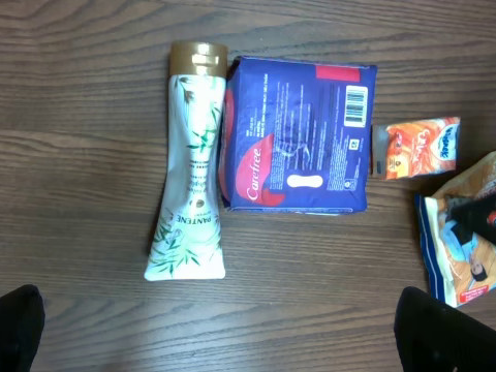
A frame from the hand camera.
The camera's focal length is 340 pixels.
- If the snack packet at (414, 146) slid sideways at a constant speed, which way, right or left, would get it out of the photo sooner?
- right
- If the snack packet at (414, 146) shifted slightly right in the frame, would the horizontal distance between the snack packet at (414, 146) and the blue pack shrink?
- no
